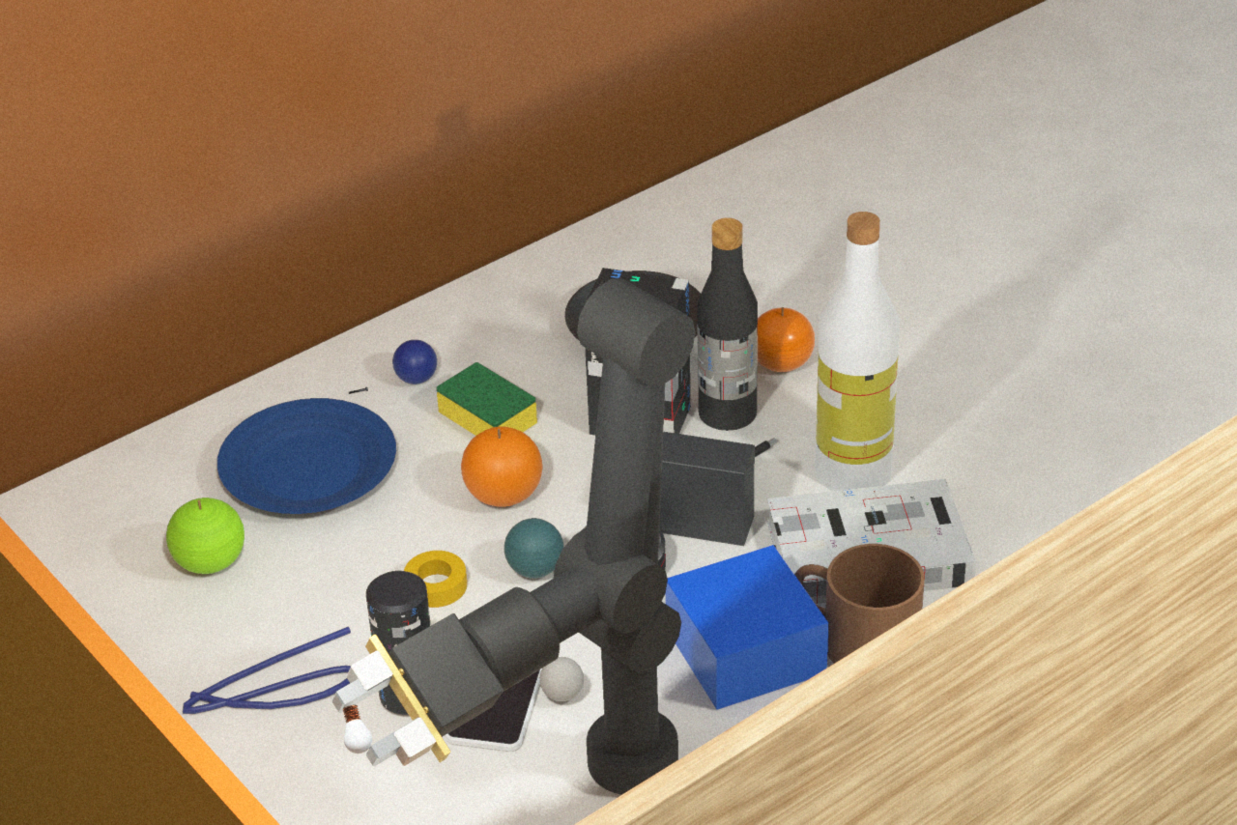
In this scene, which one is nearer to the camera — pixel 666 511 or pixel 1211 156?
pixel 666 511

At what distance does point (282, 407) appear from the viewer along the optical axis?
2.475m

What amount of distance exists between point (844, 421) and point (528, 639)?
595 millimetres

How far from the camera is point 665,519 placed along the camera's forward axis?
2324 mm

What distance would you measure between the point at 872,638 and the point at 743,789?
1.938 feet

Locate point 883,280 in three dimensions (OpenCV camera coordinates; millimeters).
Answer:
(290, -144, 2646)

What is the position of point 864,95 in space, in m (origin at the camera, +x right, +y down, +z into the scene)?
(0.299, -0.386, 2.941)

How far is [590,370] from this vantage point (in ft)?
7.881

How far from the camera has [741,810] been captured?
1.586 m

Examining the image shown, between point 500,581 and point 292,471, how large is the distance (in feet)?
0.880

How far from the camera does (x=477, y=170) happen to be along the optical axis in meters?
2.764

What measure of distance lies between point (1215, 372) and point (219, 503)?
40.39 inches

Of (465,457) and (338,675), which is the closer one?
(338,675)

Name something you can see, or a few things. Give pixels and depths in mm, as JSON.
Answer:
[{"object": "plate", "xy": [306, 455], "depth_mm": 2439}]

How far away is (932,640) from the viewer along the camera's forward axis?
163.5 centimetres

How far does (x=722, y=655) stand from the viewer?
2115 mm

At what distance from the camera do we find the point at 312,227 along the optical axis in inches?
104.23

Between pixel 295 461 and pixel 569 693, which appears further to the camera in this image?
pixel 295 461
